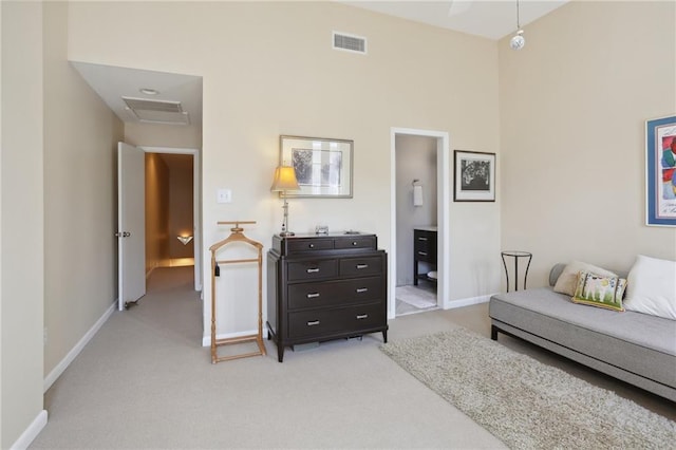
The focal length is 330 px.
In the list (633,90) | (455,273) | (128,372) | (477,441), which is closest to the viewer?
(477,441)

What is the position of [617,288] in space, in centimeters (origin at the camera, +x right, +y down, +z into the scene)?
(227, 52, 267)

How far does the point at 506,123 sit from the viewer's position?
4.32 metres

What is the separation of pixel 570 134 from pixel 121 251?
5357mm

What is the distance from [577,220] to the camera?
3527mm

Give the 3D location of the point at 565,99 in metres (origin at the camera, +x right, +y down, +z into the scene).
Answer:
(2.49, -1.37, 3.59)

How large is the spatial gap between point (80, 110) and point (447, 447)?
3946 millimetres

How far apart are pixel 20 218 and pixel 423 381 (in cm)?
264

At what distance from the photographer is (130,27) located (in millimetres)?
2805

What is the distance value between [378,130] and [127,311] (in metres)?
3.77

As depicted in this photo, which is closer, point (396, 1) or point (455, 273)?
point (396, 1)

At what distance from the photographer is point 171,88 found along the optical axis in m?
3.29

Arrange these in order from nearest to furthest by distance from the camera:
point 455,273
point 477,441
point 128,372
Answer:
point 477,441, point 128,372, point 455,273

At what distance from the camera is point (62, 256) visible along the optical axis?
8.79 feet

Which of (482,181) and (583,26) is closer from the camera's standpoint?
(583,26)

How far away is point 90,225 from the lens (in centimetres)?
330

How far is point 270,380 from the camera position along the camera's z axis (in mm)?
2434

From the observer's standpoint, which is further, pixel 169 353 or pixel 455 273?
pixel 455 273

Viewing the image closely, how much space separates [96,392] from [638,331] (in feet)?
12.1

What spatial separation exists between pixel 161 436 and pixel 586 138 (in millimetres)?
4417

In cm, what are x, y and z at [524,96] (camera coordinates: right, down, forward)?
(229, -158, 405)

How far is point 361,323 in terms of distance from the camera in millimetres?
2988

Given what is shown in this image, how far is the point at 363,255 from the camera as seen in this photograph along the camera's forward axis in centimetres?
299
